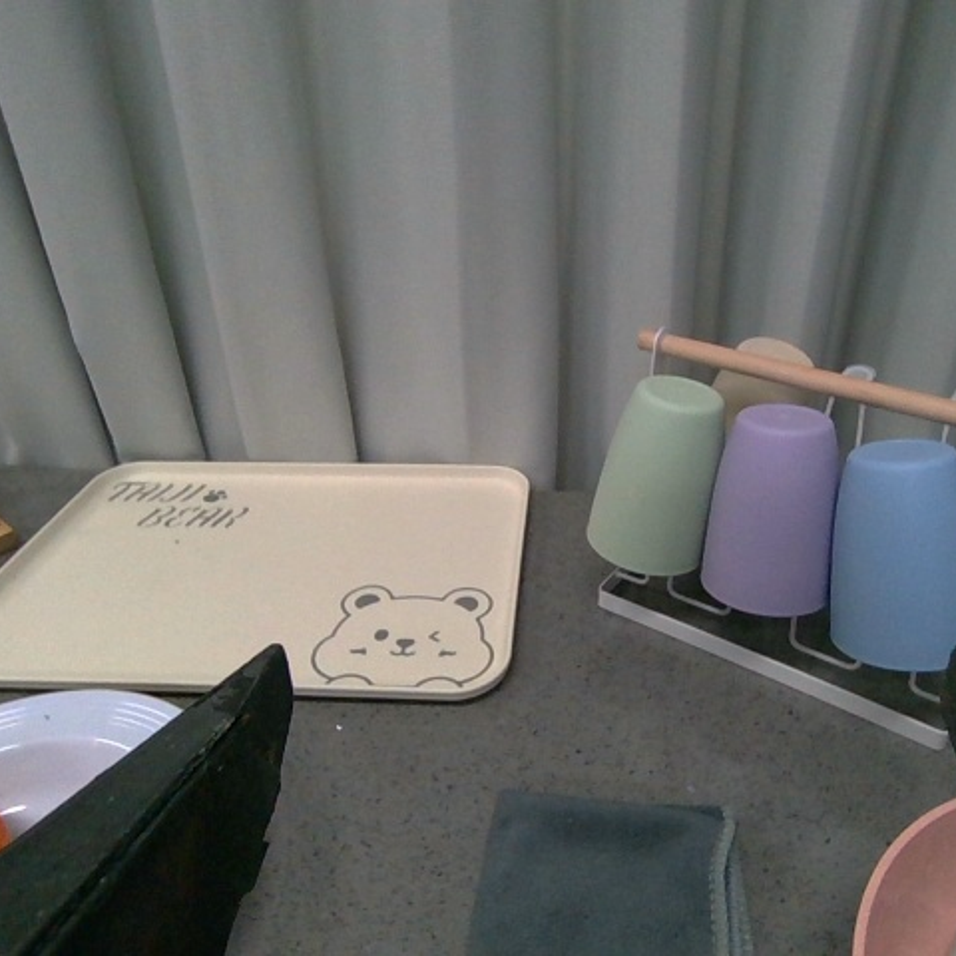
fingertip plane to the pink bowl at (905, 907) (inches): 3.7
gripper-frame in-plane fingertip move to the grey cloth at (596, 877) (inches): right 0.8; down 10.5
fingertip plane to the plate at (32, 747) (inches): 8.5
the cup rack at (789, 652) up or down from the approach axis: down
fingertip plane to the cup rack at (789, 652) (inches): 11.8
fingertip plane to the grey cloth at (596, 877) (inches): 5.9
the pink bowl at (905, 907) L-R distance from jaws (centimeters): right 12.5
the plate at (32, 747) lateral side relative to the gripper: left
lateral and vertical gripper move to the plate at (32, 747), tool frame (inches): left 10.9; down 10.2
